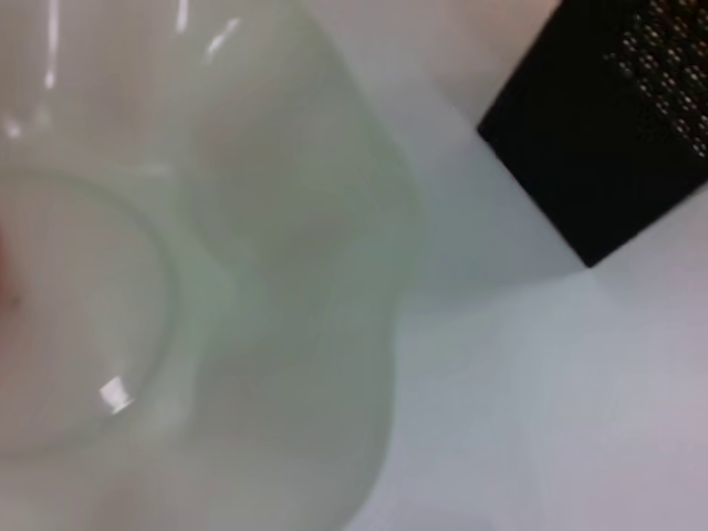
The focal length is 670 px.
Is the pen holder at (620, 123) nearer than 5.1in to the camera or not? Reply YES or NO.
NO
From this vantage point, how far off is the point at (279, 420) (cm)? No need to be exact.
about 21cm
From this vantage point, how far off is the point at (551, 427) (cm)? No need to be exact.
about 23cm
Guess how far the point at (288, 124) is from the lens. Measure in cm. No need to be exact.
about 25cm
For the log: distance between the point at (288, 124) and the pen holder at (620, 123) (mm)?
about 114mm
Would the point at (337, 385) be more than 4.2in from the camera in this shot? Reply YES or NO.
YES
